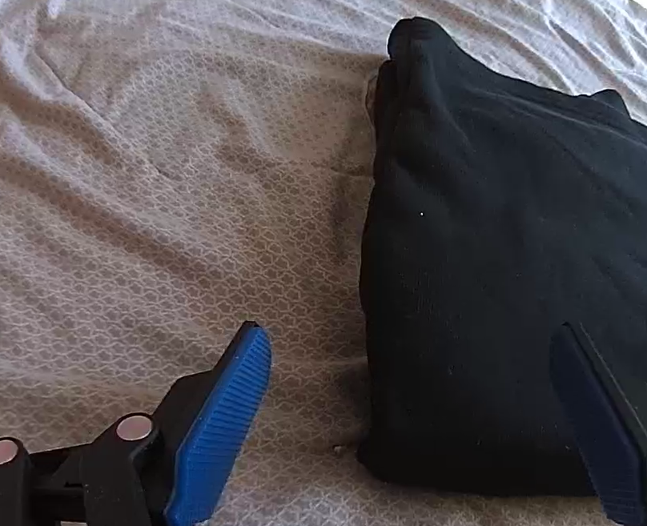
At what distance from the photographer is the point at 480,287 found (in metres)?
0.148

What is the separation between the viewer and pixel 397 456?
122 millimetres

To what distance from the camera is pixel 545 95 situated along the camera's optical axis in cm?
25.1

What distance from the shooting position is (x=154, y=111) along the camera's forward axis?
0.203 metres

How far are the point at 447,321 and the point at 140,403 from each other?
0.298 ft

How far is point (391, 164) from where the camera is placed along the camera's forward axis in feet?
0.557

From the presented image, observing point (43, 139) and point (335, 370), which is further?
point (43, 139)

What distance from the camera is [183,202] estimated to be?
178 millimetres

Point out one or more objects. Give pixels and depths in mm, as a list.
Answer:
- black garment (608,260): 170 mm
- lilac patterned bedspread (128,148): 186 mm

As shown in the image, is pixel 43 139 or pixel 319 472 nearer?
pixel 319 472

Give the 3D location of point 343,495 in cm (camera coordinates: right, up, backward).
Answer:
(0.3, -6.4, -12.6)

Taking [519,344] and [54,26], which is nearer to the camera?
[519,344]

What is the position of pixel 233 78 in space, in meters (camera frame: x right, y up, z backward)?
(-0.046, 0.087, -0.224)

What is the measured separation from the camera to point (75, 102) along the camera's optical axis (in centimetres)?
19.2

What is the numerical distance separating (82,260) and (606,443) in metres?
0.158

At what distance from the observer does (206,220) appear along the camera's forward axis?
6.89 inches

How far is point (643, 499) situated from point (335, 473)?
8.8 cm

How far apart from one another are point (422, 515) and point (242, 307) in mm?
85
